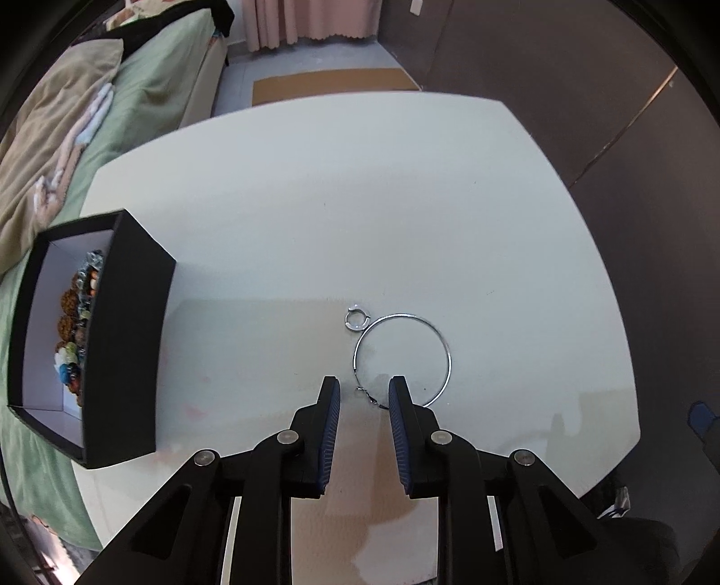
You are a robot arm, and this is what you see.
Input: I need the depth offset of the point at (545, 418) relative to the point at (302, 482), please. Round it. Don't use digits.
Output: seven centimetres
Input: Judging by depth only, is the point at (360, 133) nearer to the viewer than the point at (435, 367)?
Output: no
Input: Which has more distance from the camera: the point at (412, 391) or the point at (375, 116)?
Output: the point at (375, 116)
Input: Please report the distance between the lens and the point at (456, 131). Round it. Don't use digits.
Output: nineteen centimetres
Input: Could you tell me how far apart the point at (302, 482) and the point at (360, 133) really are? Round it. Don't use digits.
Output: twenty-one centimetres
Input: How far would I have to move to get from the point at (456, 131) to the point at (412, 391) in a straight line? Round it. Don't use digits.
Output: twenty-one centimetres
